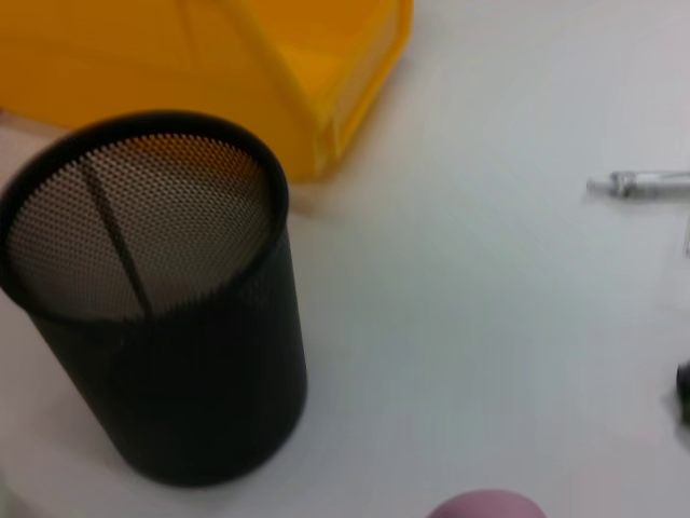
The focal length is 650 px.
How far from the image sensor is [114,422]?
210 mm

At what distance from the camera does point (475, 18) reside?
0.429 m

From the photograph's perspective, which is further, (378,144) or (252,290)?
(378,144)

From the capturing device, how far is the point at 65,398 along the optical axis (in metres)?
0.266

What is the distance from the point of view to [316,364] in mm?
271

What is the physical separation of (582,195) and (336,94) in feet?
0.441

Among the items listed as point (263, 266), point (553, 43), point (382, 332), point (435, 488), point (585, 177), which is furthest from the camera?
point (553, 43)

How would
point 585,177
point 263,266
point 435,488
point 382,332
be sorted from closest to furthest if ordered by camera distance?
point 263,266 < point 435,488 < point 382,332 < point 585,177

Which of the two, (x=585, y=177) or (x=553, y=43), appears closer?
(x=585, y=177)

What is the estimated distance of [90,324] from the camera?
0.568 feet

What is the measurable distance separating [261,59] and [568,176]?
6.64 inches

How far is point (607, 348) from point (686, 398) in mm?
35

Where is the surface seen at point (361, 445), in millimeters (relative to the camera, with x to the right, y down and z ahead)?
(9, 69, 248)

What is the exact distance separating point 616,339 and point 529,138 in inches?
5.01

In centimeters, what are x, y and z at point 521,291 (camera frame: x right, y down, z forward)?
(8.1, 1.3, 29.1)

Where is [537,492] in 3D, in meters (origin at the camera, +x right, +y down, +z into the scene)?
(0.071, 0.082, 0.235)

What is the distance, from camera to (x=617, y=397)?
25.8cm

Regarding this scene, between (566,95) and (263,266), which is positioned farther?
(566,95)

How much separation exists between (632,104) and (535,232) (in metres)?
0.117

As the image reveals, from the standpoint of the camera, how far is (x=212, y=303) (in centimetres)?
17.5

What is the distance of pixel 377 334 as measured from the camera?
11.00 inches

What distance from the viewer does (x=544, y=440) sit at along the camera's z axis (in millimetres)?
247

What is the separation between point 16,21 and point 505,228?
0.825 ft
